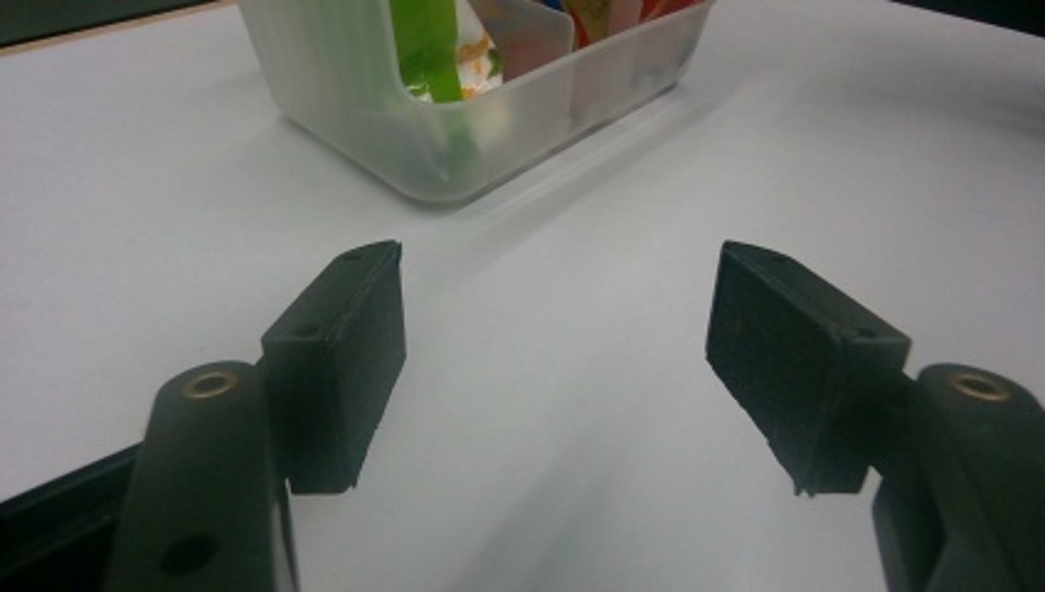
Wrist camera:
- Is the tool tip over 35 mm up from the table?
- yes
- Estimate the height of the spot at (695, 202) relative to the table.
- 0 mm
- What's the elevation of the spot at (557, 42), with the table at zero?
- 48 mm
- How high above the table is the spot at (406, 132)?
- 40 mm
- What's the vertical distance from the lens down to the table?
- 141 mm
